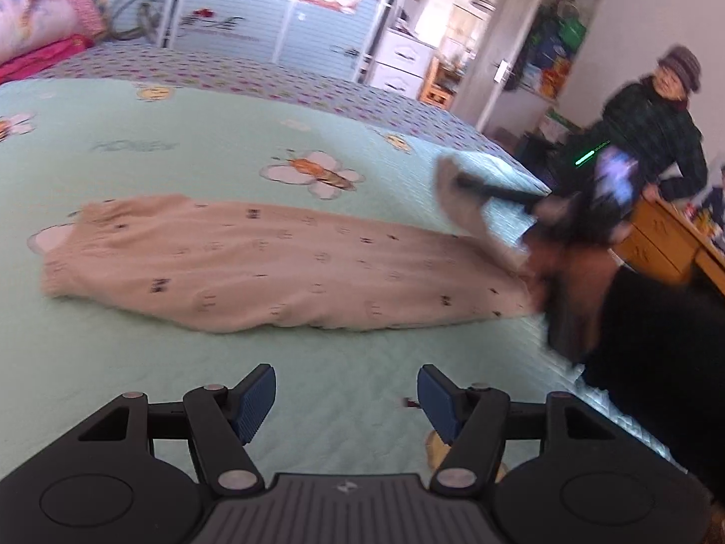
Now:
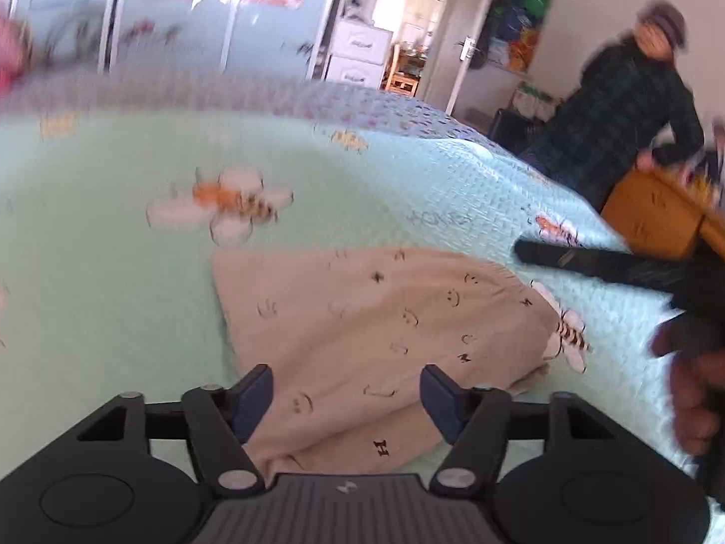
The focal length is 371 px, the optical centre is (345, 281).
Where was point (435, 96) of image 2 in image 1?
[467, 112]
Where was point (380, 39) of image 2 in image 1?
[423, 53]
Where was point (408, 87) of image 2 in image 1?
[442, 99]
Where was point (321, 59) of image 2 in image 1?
[366, 65]
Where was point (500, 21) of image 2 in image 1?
[536, 48]
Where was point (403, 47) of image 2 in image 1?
[441, 60]
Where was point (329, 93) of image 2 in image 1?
[378, 99]
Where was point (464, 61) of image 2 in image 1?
[499, 83]
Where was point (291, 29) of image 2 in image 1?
[342, 34]
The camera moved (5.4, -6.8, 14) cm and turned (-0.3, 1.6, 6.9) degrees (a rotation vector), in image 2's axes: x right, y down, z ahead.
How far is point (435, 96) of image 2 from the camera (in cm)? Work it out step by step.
In image 1: (467, 112)
Lens distortion: too large to triangulate
Estimated depth ≈ 257.3 cm
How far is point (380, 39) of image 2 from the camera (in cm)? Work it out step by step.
In image 1: (423, 53)
Lens distortion: too large to triangulate
Estimated depth ≈ 194.6 cm
